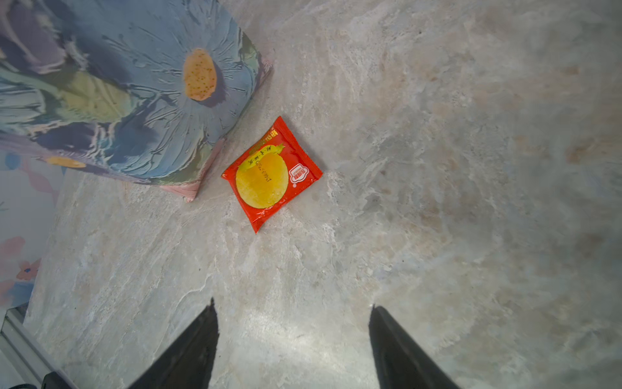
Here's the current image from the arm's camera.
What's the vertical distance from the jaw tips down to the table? approximately 131 millimetres
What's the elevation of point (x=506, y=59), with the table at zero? approximately 0 millimetres
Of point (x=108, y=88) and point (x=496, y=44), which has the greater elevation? point (x=108, y=88)
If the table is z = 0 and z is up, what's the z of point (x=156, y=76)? approximately 135 millimetres
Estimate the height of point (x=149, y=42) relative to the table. approximately 146 millimetres
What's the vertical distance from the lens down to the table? approximately 224 millimetres
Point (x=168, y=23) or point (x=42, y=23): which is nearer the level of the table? point (x=168, y=23)
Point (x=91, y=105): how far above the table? approximately 159 millimetres
